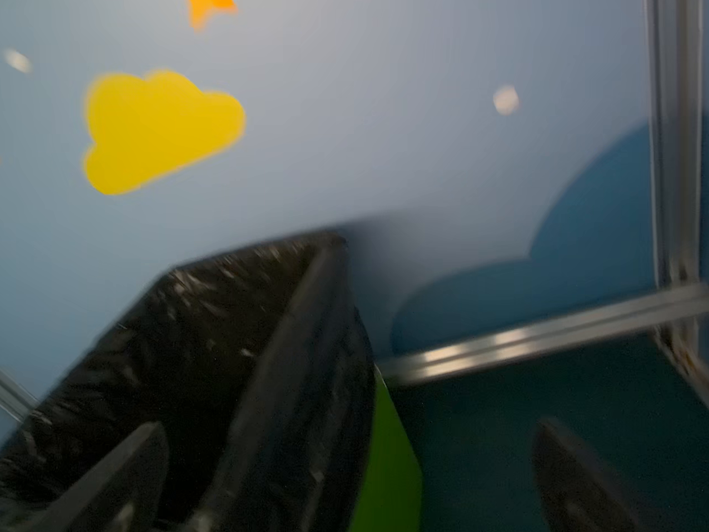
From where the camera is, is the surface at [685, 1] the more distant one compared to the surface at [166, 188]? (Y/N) N.
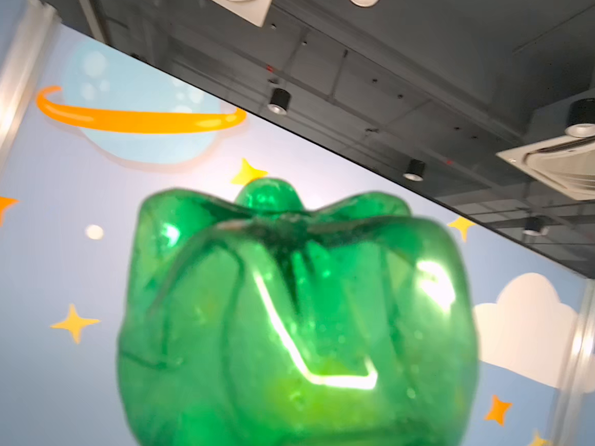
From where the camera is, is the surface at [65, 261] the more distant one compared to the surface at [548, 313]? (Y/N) N.
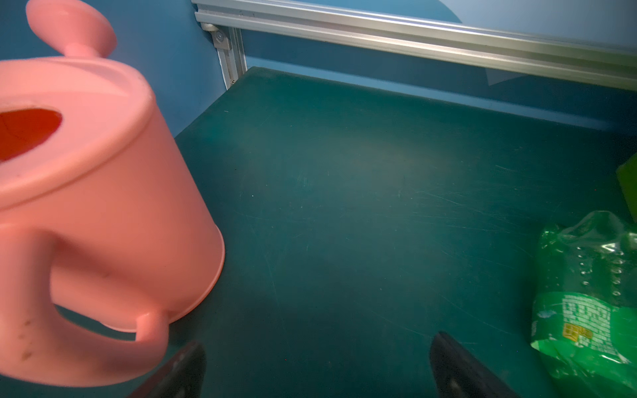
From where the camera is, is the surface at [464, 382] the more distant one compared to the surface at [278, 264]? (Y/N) N.
